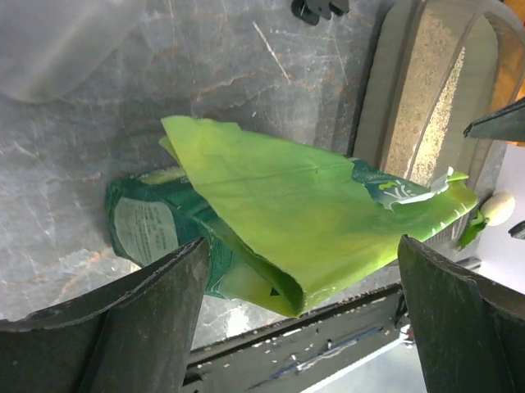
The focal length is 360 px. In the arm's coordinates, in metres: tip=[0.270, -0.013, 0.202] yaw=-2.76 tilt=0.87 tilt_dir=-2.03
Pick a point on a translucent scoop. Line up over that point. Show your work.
Translucent scoop: pixel (49, 40)
Where the gripper would land: (269, 224)
Gap right in the image ≈ -0.048 m
Gap up in the image ≈ 0.088 m
Image right, in the arm's axes = (cos(yaw), sin(yaw)) = (cos(-2.76), sin(-2.76)) = (-0.928, -0.372)
Image up, in the arm's axes = (-sin(yaw), cos(yaw)) = (0.372, -0.928)
Move = gap right · image right + gap up · image up = -0.048 · (-0.928, -0.372) + 0.088 · (0.372, -0.928) = (0.077, -0.064) m
New position = tip + move = (0.270, -0.013) + (0.077, -0.064) = (0.347, -0.077) m
Length of the move = √(0.077² + (-0.064)²) = 0.100 m
Lined up before moving (within 0.02 m)? 0.100 ≥ 0.02, so no
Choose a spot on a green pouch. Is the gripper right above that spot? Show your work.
Green pouch: pixel (303, 216)
Where the gripper would land: (269, 224)
Gap right in the image ≈ 0.023 m
Gap up in the image ≈ -0.003 m
Image right, in the arm's axes = (cos(yaw), sin(yaw)) = (cos(-2.76), sin(-2.76)) = (-0.928, -0.372)
Image up, in the arm's axes = (-sin(yaw), cos(yaw)) = (0.372, -0.928)
Move = gap right · image right + gap up · image up = 0.023 · (-0.928, -0.372) + (-0.003) · (0.372, -0.928) = (-0.022, -0.006) m
New position = tip + move = (0.270, -0.013) + (-0.022, -0.006) = (0.248, -0.019) m
Length of the move = √((-0.022)² + (-0.006)²) = 0.023 m
Lined up (within 0.02 m)? 0.023 ≥ 0.02, so no
